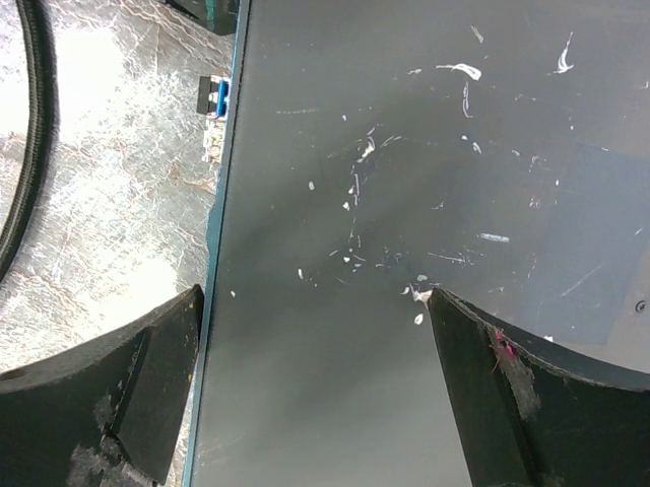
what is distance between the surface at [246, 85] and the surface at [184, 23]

Roughly 0.055 m in a straight line.

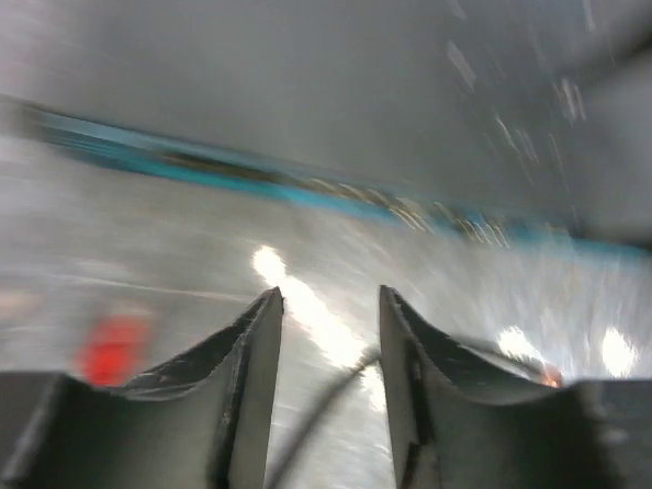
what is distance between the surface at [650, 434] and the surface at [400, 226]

Roughly 0.221 m in a straight line.

